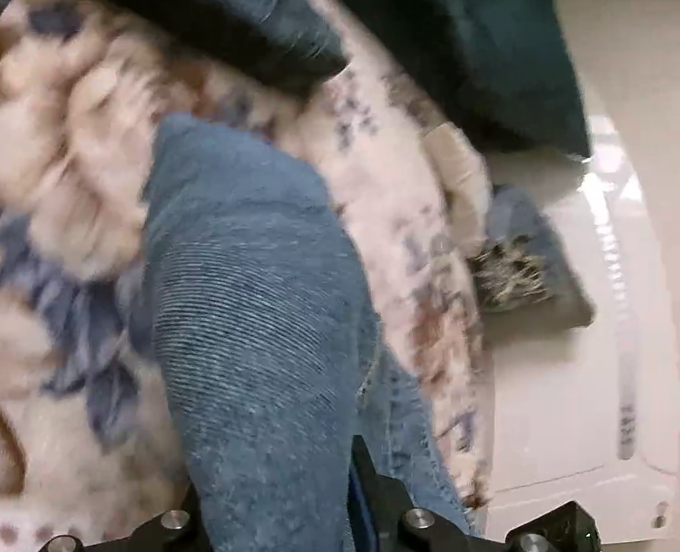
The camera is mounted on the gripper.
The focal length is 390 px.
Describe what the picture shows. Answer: A folded piece of blue denim lies near black gripper parts on a soft floral-patterned fabric, with dark cloth items and a shiny pale surface to the right.
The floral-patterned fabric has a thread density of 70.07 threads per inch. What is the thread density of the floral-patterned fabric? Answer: The floral-patterned fabric has a thread density of 70.07 threads per inch.
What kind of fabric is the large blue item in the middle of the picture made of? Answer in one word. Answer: Denim
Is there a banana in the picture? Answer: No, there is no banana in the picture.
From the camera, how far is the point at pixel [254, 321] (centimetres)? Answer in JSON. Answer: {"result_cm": 8.2}
